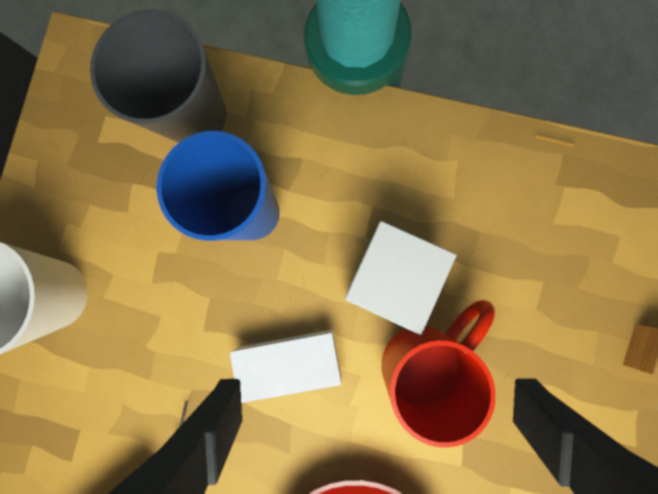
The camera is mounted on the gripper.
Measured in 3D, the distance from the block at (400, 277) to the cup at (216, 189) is 15.8 cm.
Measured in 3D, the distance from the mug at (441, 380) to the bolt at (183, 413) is 21.4 cm.
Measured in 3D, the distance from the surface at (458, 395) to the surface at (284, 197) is 21.2 cm.
